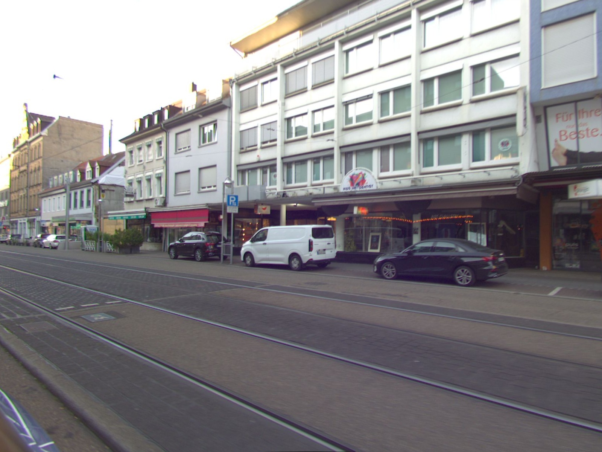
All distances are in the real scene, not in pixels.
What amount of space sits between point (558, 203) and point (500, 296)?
8297mm

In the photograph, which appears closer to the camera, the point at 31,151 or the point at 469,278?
the point at 469,278

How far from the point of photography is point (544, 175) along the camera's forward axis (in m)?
12.9

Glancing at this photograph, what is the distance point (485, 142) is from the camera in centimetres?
1538

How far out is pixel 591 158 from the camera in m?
13.8

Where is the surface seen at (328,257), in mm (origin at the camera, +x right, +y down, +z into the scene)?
(1214, 1340, 16322)

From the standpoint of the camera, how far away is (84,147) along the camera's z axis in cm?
6323

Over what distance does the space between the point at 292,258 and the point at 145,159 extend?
24.6m

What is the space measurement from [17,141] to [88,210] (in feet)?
129

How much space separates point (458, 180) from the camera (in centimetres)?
1594

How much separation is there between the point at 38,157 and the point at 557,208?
229 feet

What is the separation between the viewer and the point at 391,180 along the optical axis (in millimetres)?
17962

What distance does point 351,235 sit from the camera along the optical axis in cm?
1968

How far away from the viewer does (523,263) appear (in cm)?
1585

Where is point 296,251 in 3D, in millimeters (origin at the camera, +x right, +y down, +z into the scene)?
(-167, 1072, 16077)

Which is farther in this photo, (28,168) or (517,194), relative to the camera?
(28,168)

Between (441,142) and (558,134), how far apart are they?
174 inches

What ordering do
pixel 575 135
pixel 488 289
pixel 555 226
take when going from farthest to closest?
pixel 555 226 → pixel 575 135 → pixel 488 289

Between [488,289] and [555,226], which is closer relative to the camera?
[488,289]

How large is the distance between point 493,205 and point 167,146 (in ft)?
86.7

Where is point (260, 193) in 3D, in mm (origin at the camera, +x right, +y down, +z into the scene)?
(-2470, -2008, 23525)

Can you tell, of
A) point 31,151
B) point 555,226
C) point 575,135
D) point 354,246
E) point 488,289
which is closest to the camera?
point 488,289

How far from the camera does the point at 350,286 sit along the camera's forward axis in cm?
1114
